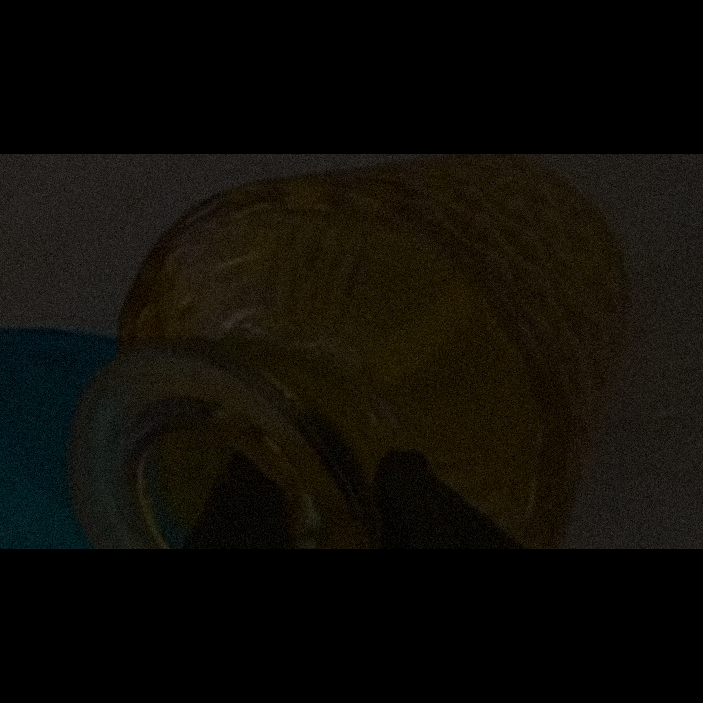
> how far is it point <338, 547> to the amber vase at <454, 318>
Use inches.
1.5 inches
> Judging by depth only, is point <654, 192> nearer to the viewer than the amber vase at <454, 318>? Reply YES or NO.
NO
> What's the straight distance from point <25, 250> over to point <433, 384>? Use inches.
7.1 inches
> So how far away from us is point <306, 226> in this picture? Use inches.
4.9 inches
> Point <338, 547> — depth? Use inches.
4.0 inches
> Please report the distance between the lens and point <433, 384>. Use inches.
4.7 inches
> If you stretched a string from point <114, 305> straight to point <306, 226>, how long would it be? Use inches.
5.4 inches
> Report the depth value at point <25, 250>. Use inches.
10.1 inches
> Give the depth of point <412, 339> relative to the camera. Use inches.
4.7 inches
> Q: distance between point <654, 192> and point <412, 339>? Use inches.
3.6 inches
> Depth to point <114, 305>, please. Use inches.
9.6 inches
